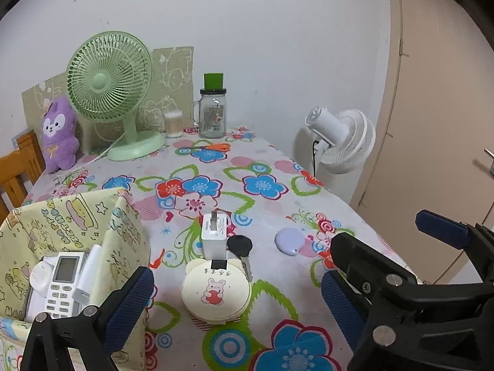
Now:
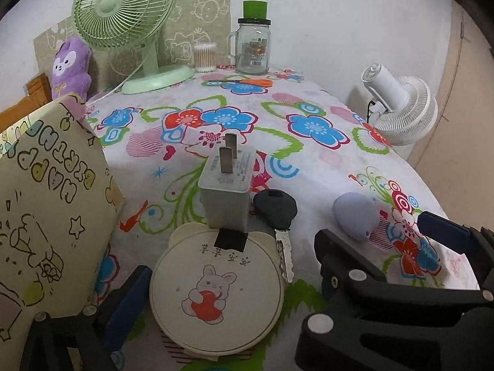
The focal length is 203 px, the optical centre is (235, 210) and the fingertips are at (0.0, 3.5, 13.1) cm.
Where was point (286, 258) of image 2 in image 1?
[248, 270]
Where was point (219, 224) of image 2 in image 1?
[211, 257]
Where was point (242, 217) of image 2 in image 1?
[223, 252]
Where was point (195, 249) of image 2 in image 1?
[201, 272]
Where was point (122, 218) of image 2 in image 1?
[151, 261]
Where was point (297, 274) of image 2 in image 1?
[257, 277]
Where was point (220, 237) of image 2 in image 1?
[212, 264]
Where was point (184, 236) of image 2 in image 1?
[193, 266]
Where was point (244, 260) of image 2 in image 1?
[228, 273]
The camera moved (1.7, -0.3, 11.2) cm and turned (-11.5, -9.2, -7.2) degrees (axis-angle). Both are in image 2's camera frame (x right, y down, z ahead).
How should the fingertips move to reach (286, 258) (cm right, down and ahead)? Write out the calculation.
Match in image 1: (248, 270)
Lens distortion: small
Corrected for the turn = (248, 270) rotated by (11.5, 9.2, 7.2) degrees = (275, 232)
Shift in y = 232 − 258 = -26 px
Pixels from centre = 232 − 210 = 22 px
Depth = (focal length × move down − pixels from centre × move ahead) / shift = (203 × (-0.3) − 22 × 11.2) / (-26) = (-60.9 − 246.4) / (-26) = -307.3 / (-26) = 11.8 cm
Right of the camera = (x − centre x) × depth / focal length = (286 − 235) × 11.8 / 203 = 3.0 cm
Down from the camera = (y − centre y) × depth / focal length = (258 − 210) × 11.8 / 203 = 2.8 cm
Offset = (right, down, depth) − fingertips = (3.0, 2.8, 11.8) − (0.0, 3.5, 13.1) = (3.0, -0.7, -1.3) cm
Between the fingers? maybe
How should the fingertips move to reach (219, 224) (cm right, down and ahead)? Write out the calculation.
Match in image 1: (211, 257)
Lens distortion: small
Corrected for the turn = (211, 257) rotated by (11.5, 9.2, 7.2) degrees = (241, 214)
Shift in x = 241 − 219 = 22 px
Pixels from centre = 241 − 235 = 6 px
Depth = (focal length × move right − pixels from centre × move ahead) / shift = (203 × 1.7 − 6 × 11.2) / 22 = (345.1 − 67.2) / 22 = 277.9 / 22 = 12.6 cm
Right of the camera = (x − centre x) × depth / focal length = (219 − 235) × 12.6 / 203 = -1.0 cm
Down from the camera = (y − centre y) × depth / focal length = (224 − 210) × 12.6 / 203 = 0.9 cm
Offset = (right, down, depth) − fingertips = (-1.0, 0.9, 12.6) − (0.0, 3.5, 13.1) = (-1.0, -2.6, -0.5) cm
Between the fingers? no
